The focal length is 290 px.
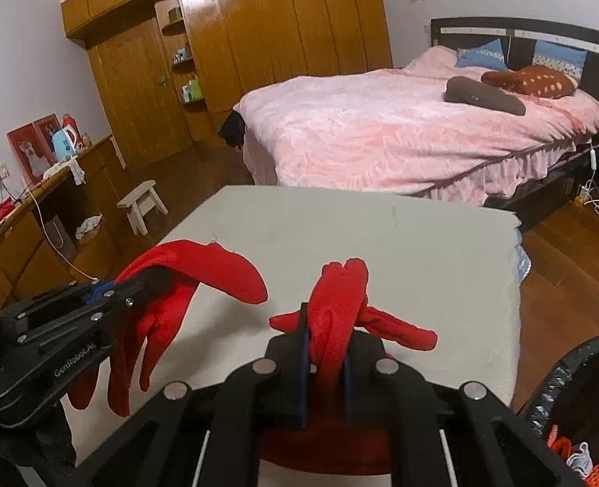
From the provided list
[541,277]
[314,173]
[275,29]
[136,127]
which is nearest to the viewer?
[314,173]

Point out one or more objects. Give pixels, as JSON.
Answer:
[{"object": "black liner", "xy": [570, 365]}]

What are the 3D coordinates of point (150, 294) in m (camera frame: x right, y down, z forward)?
(-0.095, 0.032, 0.162)

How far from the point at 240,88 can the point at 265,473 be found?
3.157 metres

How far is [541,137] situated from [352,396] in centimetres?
112.5

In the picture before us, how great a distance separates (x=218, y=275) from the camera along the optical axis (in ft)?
0.645

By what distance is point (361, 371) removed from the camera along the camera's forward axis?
81 millimetres

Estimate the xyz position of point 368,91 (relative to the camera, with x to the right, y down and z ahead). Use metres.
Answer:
(0.311, -0.721, 1.184)

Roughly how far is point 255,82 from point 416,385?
10.491ft

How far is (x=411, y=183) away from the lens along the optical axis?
631 mm

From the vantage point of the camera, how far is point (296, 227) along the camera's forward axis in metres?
0.436

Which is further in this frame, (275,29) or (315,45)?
(315,45)

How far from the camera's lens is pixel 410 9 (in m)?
2.138

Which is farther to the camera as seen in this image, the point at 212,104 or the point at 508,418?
the point at 212,104

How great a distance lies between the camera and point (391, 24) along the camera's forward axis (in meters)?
2.554

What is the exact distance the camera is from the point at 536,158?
29.25 inches

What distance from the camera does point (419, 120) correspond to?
701 millimetres

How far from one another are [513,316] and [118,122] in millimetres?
3975
